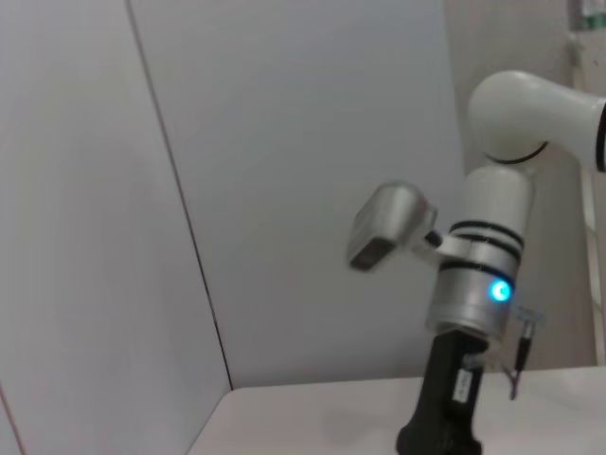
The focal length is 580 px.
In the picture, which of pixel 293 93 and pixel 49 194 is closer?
pixel 49 194

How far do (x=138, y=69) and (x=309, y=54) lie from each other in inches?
8.93

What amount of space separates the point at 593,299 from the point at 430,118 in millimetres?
1316

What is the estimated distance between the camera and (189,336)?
2.651ft

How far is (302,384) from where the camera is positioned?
2.907 feet

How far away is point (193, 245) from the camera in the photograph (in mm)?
851

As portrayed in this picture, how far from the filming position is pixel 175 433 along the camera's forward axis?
73.9 cm

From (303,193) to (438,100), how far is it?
21.9 cm

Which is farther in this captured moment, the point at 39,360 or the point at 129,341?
the point at 129,341

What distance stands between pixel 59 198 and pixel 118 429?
25.6cm

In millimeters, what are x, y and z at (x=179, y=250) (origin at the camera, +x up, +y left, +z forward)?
(-28, 165, 811)

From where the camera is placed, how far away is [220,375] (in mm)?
881

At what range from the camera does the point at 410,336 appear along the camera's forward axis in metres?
0.851

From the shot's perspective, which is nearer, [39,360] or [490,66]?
[39,360]

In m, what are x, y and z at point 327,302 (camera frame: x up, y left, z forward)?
(-0.107, -0.045, 0.852)

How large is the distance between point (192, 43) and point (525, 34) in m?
1.358

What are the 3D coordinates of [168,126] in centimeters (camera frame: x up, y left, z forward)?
(14.5, 17.9, 80.8)

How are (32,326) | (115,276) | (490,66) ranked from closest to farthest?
(32,326)
(115,276)
(490,66)

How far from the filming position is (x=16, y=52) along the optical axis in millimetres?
559

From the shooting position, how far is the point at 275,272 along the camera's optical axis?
33.39 inches

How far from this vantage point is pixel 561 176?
5.694 feet

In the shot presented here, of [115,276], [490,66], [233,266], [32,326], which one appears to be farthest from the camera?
[490,66]

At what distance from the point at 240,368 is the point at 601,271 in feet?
4.222
